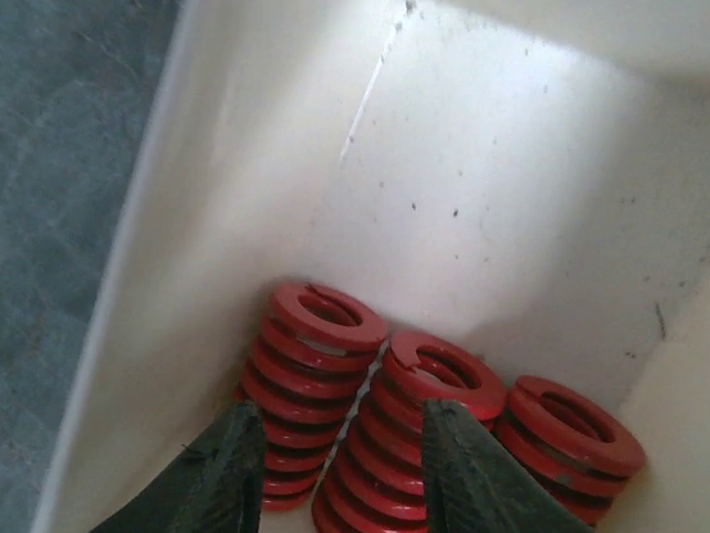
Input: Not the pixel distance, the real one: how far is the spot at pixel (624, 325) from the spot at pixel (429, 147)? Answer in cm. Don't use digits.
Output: Seven centimetres.
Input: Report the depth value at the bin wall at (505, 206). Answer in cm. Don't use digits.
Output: Thirteen centimetres.
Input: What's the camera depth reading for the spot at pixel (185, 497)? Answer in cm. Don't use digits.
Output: Seven centimetres.
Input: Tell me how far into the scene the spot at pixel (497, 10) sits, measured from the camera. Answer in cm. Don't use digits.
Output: Twelve centimetres.
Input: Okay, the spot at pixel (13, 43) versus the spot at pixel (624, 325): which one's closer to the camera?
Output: The spot at pixel (624, 325).
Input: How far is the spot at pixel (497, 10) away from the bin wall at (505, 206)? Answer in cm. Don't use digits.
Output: Five centimetres.
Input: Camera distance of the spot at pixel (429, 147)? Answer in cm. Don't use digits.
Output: Thirteen centimetres.
